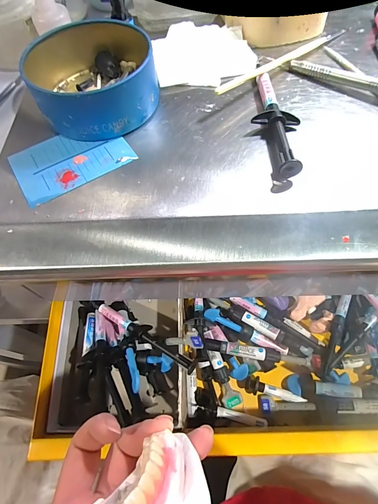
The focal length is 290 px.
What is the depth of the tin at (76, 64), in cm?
22.5
